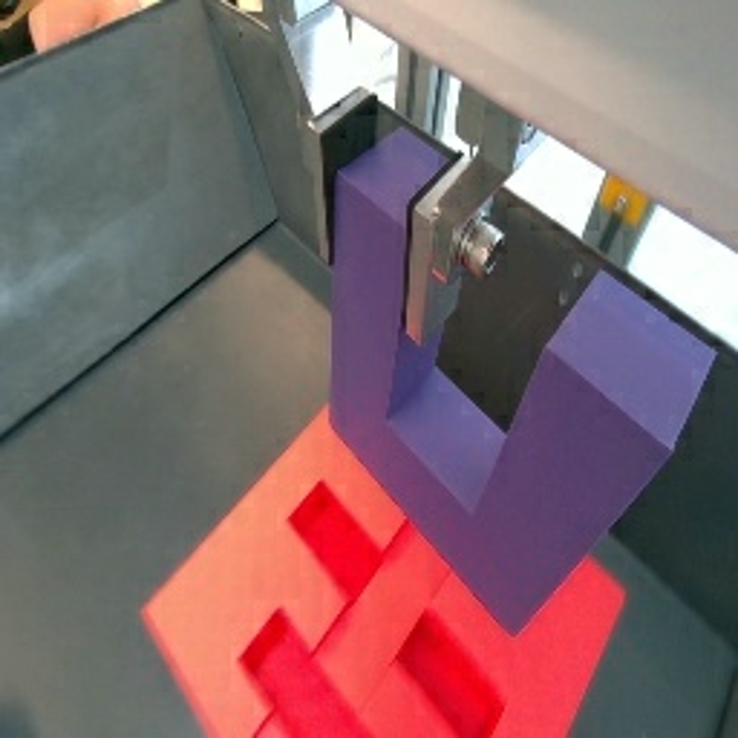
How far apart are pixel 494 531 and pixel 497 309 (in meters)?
0.27

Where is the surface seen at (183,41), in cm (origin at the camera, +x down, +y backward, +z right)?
(-27.1, -49.3, -19.7)

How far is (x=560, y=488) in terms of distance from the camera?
4.69 inches

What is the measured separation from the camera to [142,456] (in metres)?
0.40

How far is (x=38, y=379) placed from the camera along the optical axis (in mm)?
417

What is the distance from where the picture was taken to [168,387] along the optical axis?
43.6cm

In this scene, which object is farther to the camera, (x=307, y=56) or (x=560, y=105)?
(x=307, y=56)

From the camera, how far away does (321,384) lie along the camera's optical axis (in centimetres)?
44.0

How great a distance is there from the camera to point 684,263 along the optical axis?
36.7 centimetres

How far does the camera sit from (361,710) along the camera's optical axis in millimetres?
274

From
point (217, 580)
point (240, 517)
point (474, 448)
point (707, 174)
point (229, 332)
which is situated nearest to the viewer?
point (707, 174)

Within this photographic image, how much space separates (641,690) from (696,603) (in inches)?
2.80

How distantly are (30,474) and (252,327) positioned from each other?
0.719ft

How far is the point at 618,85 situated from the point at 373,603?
289 millimetres

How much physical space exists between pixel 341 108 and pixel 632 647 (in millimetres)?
367

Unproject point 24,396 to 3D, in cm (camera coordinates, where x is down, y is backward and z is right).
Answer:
(1.9, -41.1, -31.1)

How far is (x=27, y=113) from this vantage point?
0.42 metres

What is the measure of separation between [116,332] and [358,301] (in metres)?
0.39

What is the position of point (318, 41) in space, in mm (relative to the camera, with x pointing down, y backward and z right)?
(-66, -121, -11)

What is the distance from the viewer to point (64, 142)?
0.43m

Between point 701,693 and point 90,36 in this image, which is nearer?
point 701,693

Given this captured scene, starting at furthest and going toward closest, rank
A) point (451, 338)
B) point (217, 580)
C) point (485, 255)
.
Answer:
point (451, 338), point (217, 580), point (485, 255)
